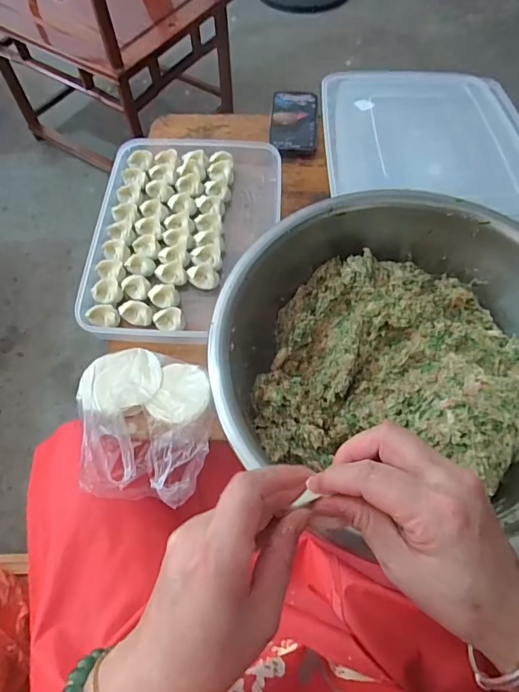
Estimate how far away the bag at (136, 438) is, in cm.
52.6
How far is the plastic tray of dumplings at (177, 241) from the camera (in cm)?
66.6
